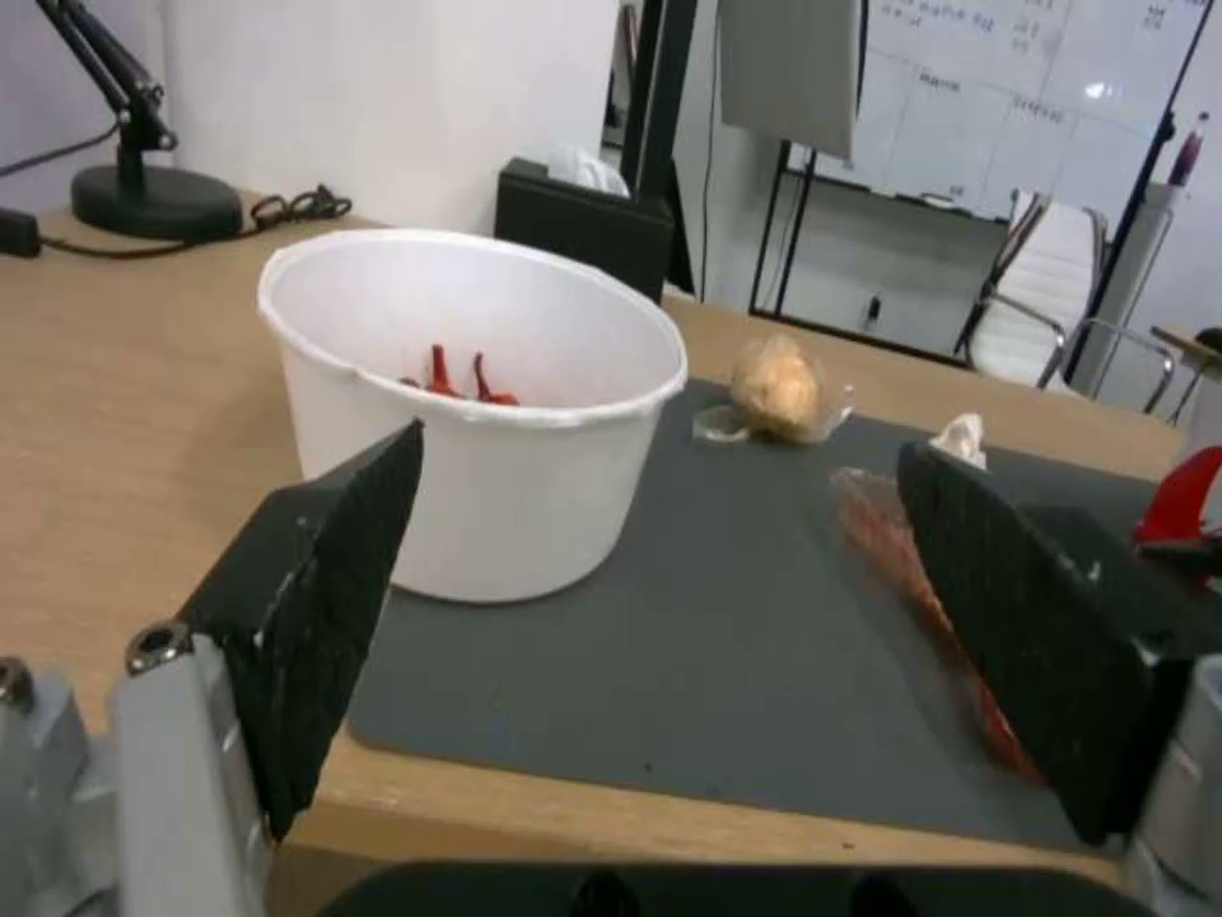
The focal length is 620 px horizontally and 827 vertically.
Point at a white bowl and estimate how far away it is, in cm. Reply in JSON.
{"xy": [528, 488], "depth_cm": 27.5}
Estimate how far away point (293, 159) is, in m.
0.79
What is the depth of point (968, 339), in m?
2.43
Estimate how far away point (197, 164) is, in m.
0.79
